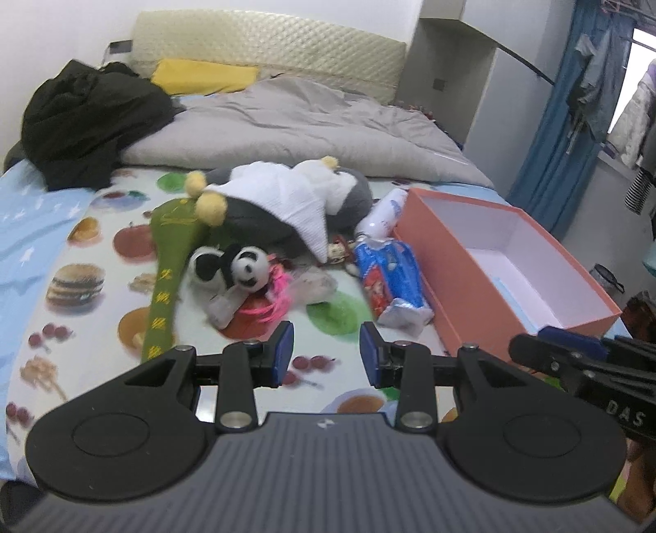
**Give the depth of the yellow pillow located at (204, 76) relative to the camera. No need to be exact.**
Looks like 141 cm.

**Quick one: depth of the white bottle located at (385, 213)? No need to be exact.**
55 cm or so.

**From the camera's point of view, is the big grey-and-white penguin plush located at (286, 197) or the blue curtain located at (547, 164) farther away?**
The farther one is the blue curtain.

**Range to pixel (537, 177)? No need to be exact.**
The depth is 201 cm.

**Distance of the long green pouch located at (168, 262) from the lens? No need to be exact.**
I'd estimate 36 cm.

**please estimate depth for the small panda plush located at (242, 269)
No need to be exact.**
That's 36 cm.

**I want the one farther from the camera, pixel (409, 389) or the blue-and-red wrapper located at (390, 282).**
The blue-and-red wrapper located at (390, 282) is farther.

